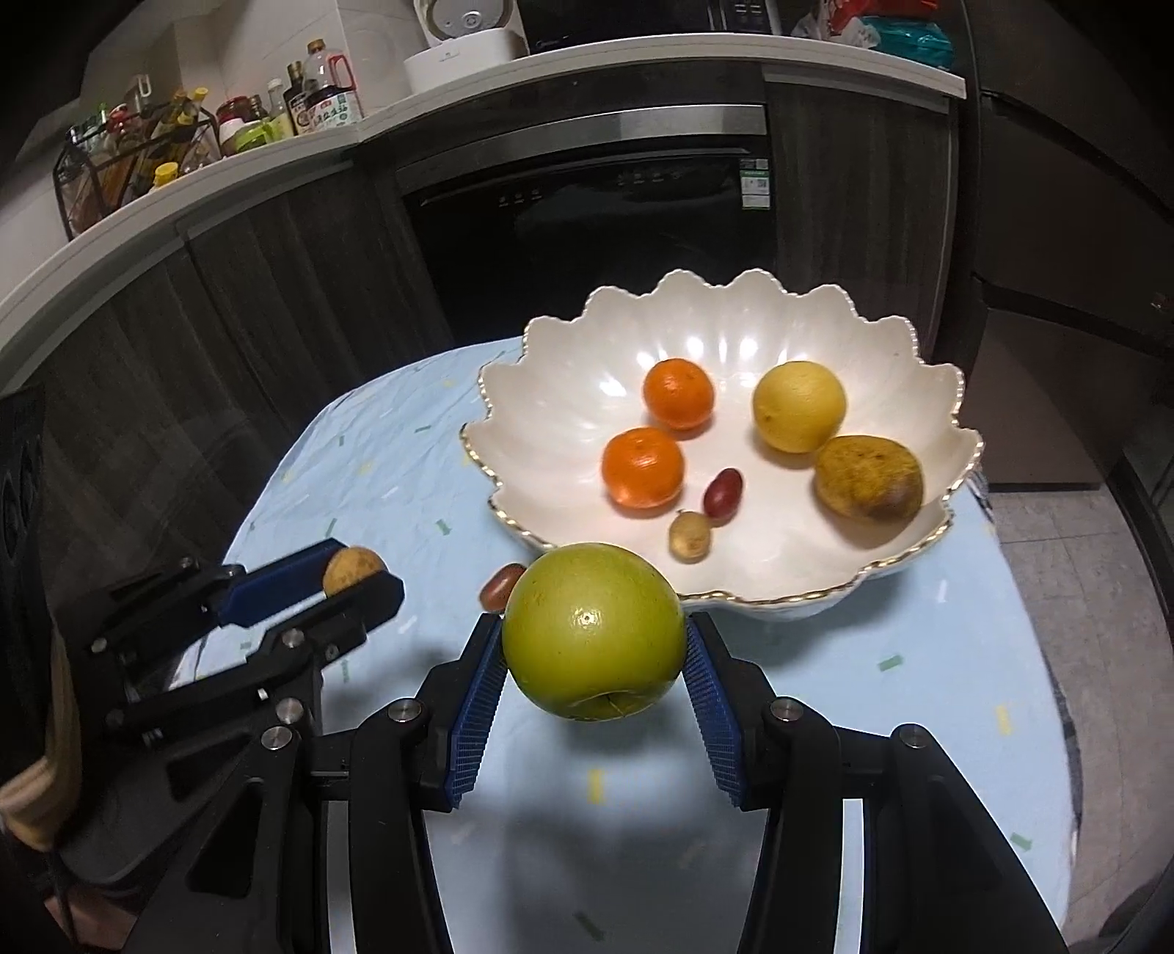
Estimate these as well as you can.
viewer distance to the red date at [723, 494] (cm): 22.7
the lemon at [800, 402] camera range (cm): 22.1
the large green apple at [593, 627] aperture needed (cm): 4.4
